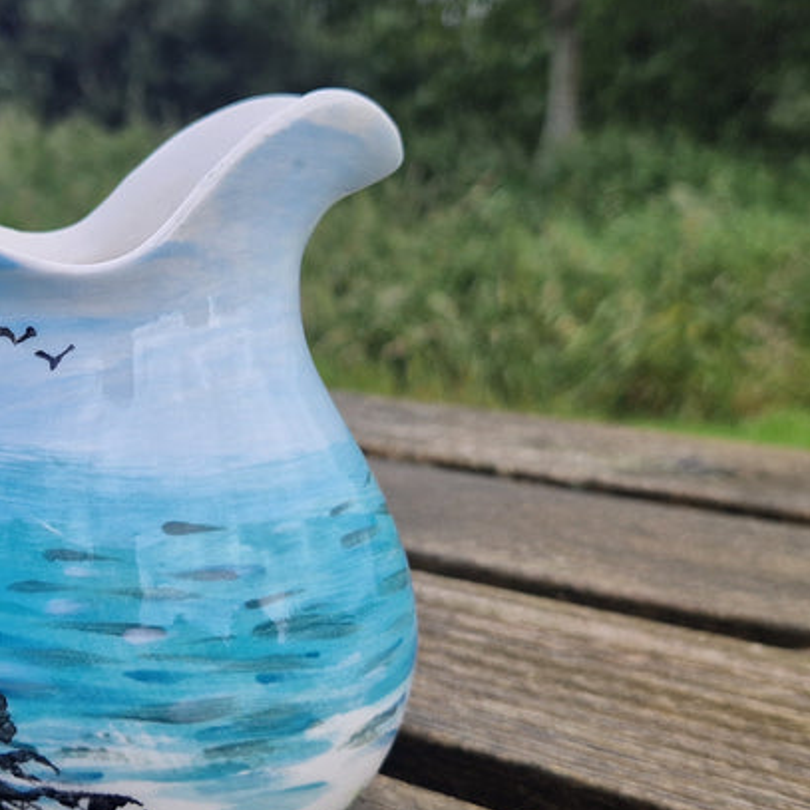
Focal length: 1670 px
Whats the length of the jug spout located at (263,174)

51 millimetres.

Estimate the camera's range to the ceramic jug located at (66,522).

246 millimetres.

